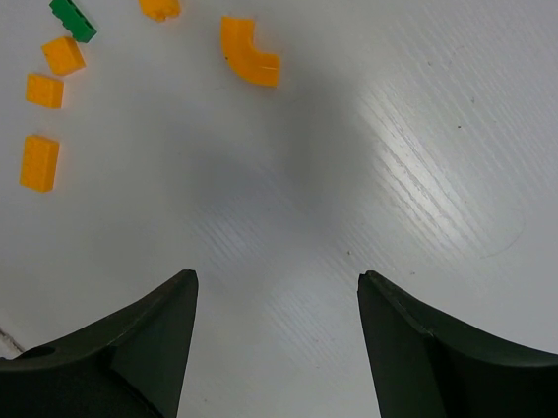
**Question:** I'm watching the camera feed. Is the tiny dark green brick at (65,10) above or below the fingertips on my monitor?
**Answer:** above

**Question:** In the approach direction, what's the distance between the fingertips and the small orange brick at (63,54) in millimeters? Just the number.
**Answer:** 132

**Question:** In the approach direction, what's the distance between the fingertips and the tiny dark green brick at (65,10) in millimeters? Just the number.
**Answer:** 144

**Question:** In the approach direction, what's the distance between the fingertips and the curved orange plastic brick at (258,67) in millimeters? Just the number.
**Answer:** 118

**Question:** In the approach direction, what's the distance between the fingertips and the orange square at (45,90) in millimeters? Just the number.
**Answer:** 123

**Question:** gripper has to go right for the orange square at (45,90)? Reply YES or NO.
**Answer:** NO

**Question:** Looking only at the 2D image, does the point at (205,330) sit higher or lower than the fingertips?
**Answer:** lower

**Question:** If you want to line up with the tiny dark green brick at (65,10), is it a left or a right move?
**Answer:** left

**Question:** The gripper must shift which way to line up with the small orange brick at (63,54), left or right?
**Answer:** left

